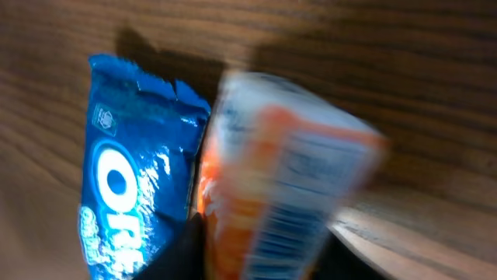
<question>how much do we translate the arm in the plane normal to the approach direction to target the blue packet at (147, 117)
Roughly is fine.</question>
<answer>4 cm to the left and 4 cm up</answer>
